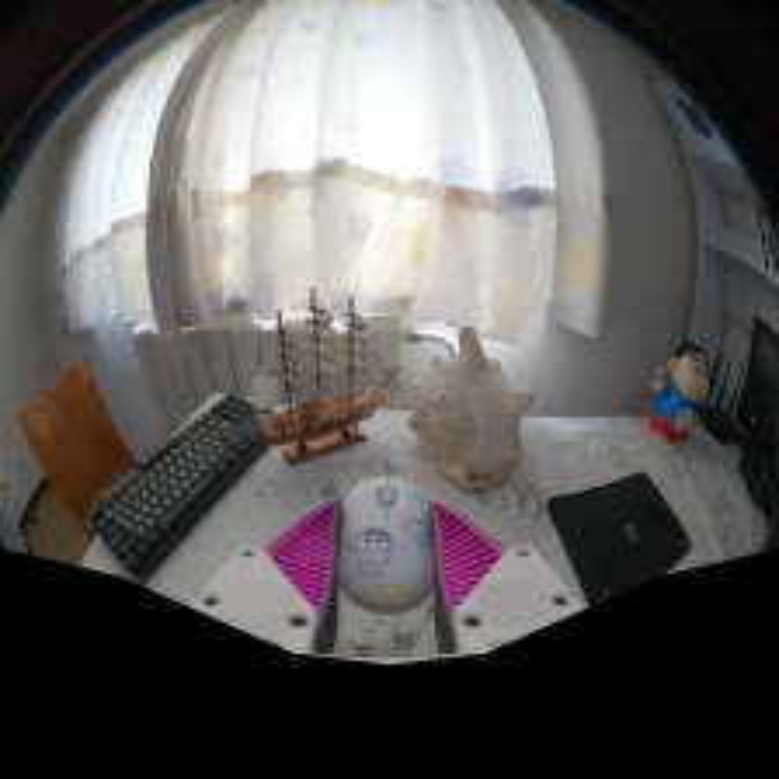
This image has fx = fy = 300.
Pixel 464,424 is seventy-six millimetres above the table.
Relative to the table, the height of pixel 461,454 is thirty-five millimetres.
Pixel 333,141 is five hundred thirteen millimetres above the table.
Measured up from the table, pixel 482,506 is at zero millimetres.
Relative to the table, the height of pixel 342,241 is two hundred eighty-six millimetres.
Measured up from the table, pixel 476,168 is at four hundred fifty-nine millimetres.
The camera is three hundred one millimetres above the table.
